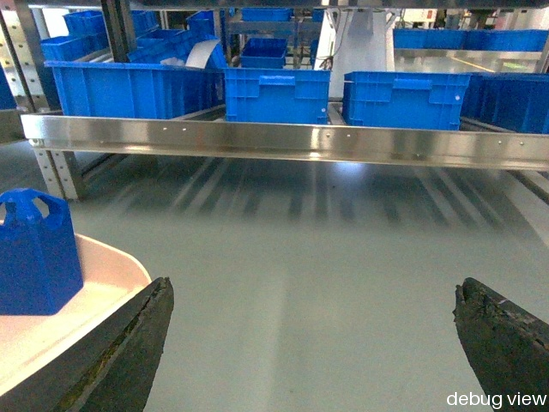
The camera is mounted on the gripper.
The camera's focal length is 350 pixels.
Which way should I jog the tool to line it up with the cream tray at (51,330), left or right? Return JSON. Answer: {"estimate": "left"}
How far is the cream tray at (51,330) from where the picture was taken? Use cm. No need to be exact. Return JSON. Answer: {"estimate_cm": 23}
